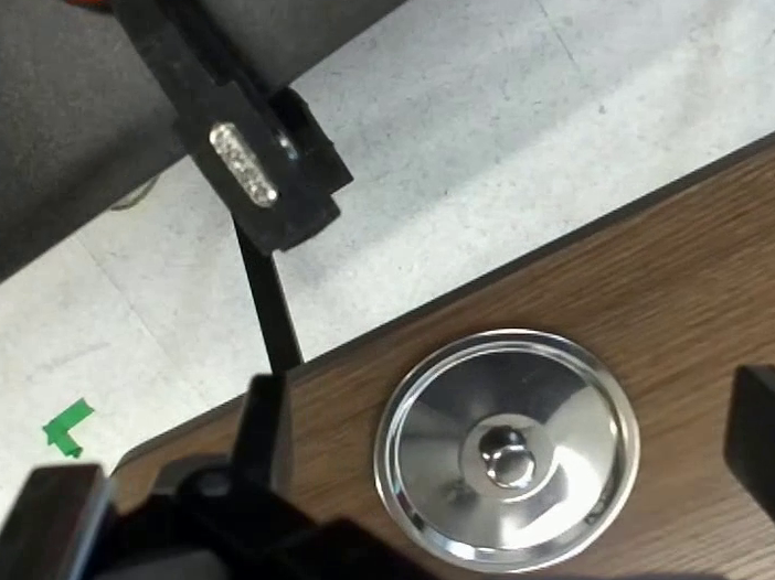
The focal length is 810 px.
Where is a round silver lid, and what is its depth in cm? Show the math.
Location: (506, 438)
Edge pixels: (375, 450), (638, 450)
Size in the image = 638 - 375 = 263 px
Real size ~ 9.5 cm
Distance from the camera = focal length * real size / size in the image = 810 * 9.5 / 263 = 29.3 cm
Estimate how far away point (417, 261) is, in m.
0.946
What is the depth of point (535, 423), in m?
0.292
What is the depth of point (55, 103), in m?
0.237
